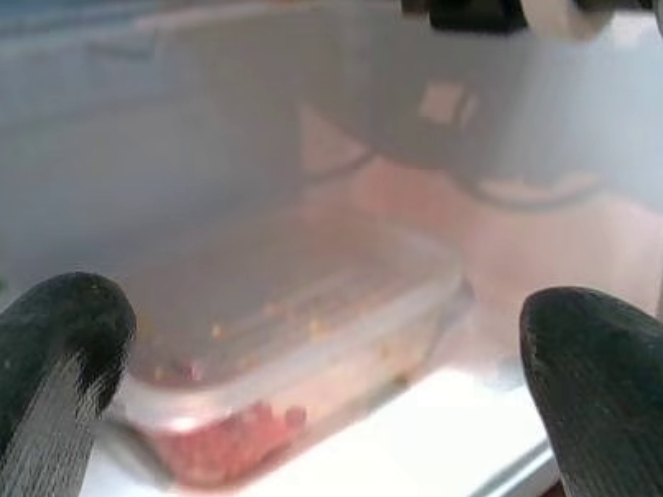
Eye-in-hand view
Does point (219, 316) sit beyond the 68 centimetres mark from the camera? No.
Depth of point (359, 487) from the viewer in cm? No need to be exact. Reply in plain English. Maybe 28 centimetres.
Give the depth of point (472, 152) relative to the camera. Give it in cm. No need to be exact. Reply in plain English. Close to 39 centimetres.
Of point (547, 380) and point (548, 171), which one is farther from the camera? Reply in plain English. It's point (548, 171).
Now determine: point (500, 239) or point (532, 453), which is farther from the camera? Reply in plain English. Point (500, 239), it's more distant.
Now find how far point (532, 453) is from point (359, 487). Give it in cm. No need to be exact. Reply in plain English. Estimated: 8 centimetres.
